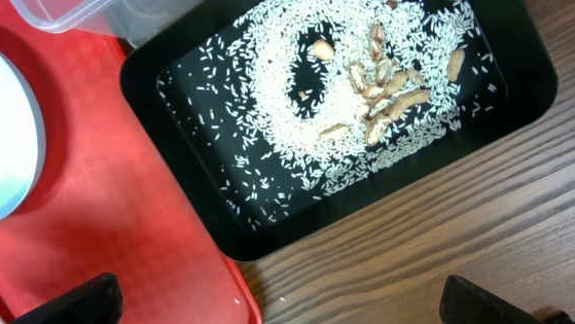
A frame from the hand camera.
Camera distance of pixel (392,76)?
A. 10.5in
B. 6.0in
A. 10.5in
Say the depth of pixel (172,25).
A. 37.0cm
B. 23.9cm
B. 23.9cm
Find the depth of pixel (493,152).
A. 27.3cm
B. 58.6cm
A. 27.3cm
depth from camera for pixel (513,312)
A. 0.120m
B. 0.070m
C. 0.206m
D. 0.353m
B. 0.070m
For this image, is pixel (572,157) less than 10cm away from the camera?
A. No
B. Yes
A. No
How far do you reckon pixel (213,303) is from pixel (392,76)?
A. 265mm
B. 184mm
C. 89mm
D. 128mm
A. 265mm
